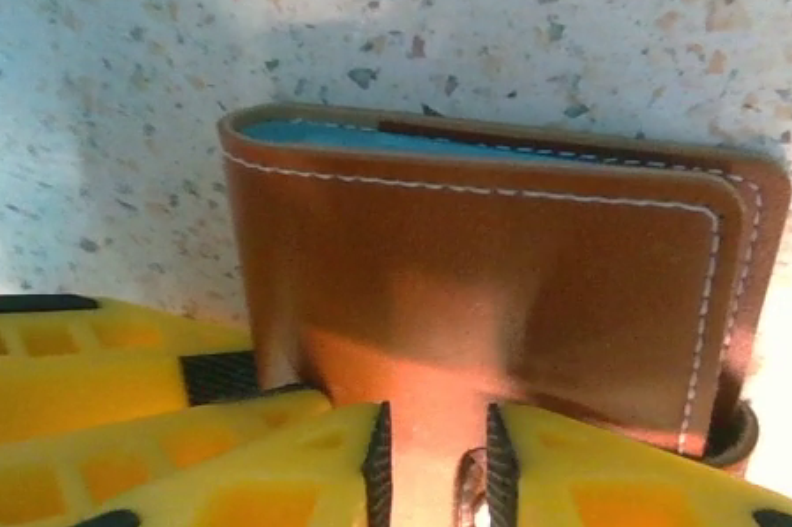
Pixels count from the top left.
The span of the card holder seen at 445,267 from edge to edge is 4.9 centimetres.
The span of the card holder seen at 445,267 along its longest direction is 7.7 centimetres.
